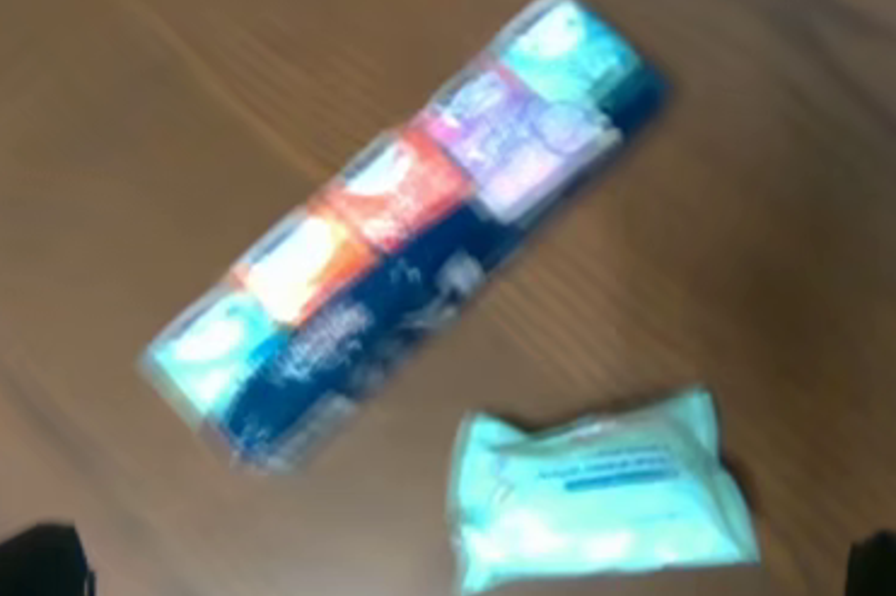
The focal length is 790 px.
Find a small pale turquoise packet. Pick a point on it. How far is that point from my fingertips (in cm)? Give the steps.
Where the fingertips would meet: pixel (459, 570), depth: about 9.5 cm
Small pale turquoise packet: pixel (602, 495), depth: about 34.2 cm
Forward = object depth - fingertip depth = 34.2 - 9.5 = 24.7 cm
Right of the fingertips: about 6.0 cm
Down from the fingertips: about 5.5 cm
Distance = sqrt(forward^2 + right^2 + down^2) = sqrt(24.7^2 + 6.0^2 + 5.5^2) = 26.0 cm
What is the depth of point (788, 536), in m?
0.370
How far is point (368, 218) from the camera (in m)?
0.366
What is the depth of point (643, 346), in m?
0.400
